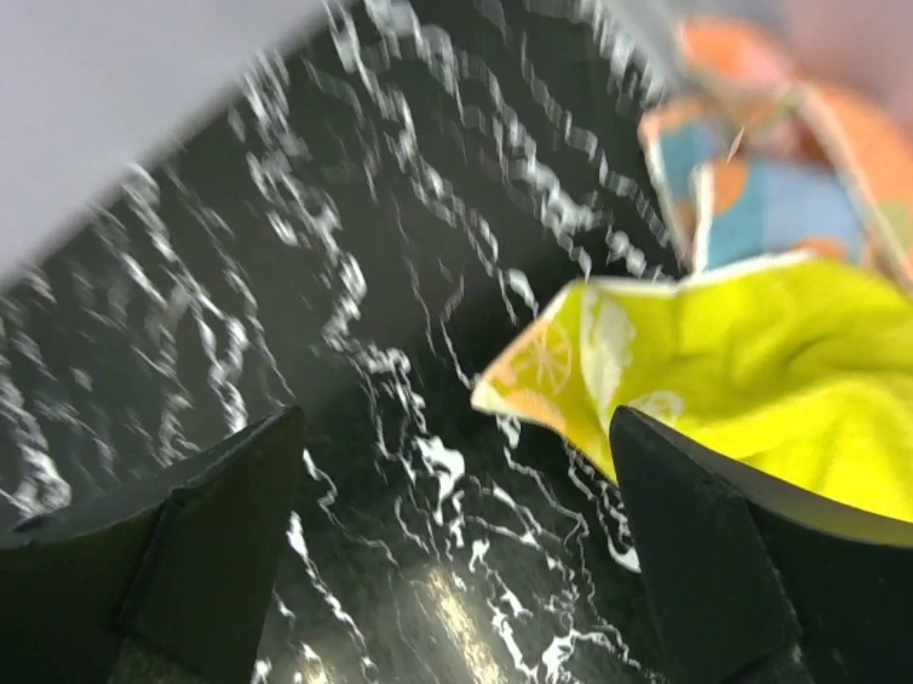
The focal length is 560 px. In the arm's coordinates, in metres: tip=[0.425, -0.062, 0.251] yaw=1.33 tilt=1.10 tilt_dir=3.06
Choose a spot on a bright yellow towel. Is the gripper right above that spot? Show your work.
Bright yellow towel: at (775, 359)
Spot straight below the gripper: (566, 444)
Error right in the image: about 0.120 m
Error up in the image: about 0.043 m
Image right, in the arm's axes = (cos(yaw), sin(yaw)) = (cos(1.33), sin(1.33)) = (0.238, 0.971)
Image up, in the arm's axes = (-sin(yaw), cos(yaw)) = (-0.971, 0.238)
Move = error right * image right + error up * image up = 0.120 * (0.238, 0.971) + 0.043 * (-0.971, 0.238) = (-0.013, 0.127) m
Goal = tip + move = (0.425, -0.062) + (-0.013, 0.127) = (0.412, 0.065) m
Length of the move = sqrt((-0.013)^2 + 0.127^2) = 0.128 m
Lined up (within 0.02 m)? 0.128 >= 0.02, so no
